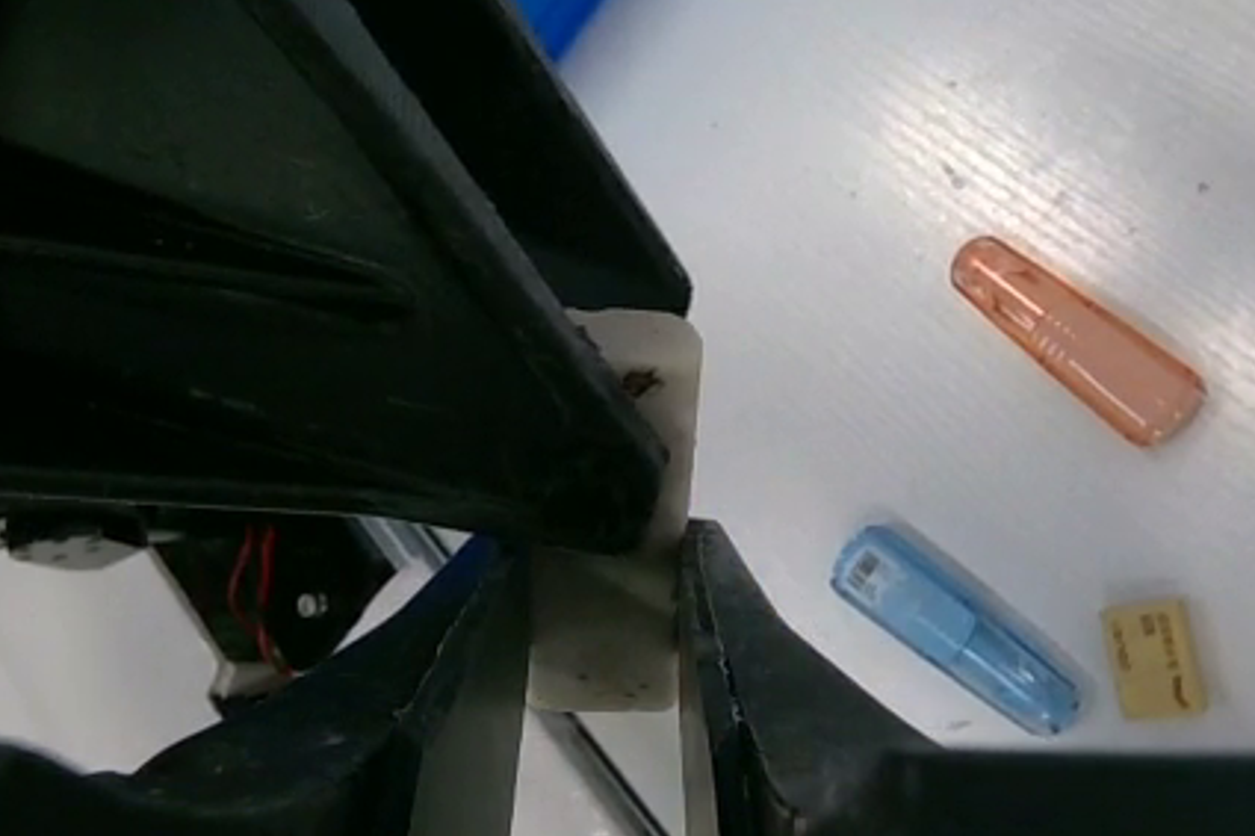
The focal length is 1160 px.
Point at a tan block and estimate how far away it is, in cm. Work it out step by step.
Location: (1156, 660)
Edge pixels: (1142, 599), (1165, 718)
Span in pixels = sqrt((1165 - 1142)**2 + (718 - 599)**2) = 121 px
True span ~ 3.3 cm
Distance = focal length * true span / span in pixels = 1160 * 3.3 / 121 = 31.6 cm
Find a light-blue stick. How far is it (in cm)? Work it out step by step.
Location: (955, 630)
Edge pixels: (849, 544), (1078, 710)
Span in pixels = sqrt((1078 - 849)**2 + (710 - 544)**2) = 283 px
True span ~ 8.4 cm
Distance = focal length * true span / span in pixels = 1160 * 8.4 / 283 = 34.4 cm
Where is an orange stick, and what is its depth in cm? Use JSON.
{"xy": [1079, 341], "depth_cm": 34.4}
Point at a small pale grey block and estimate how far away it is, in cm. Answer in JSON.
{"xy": [612, 636], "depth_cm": 15.2}
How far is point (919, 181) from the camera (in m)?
0.388
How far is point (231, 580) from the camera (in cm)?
53.8
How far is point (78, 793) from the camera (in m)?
0.040
